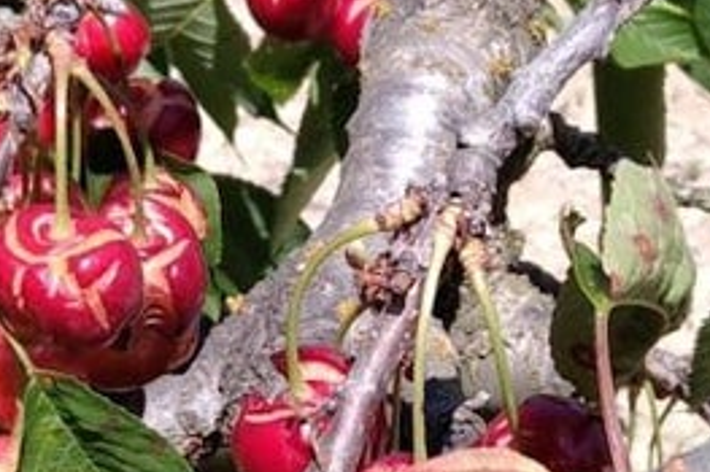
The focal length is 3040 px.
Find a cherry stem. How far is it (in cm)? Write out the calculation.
Location: (425, 319)
Opposite edges: (414, 459), (446, 206)
Apparent size = √((446 - 414)² + (459 - 206)²) = 255 px
True size ≈ 3.1 cm
Distance = focal length · true size / apparent size = 3040 · 3.1 / 255 = 37.0 cm
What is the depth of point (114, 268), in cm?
42.3
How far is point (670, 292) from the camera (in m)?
0.393
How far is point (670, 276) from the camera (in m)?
0.389
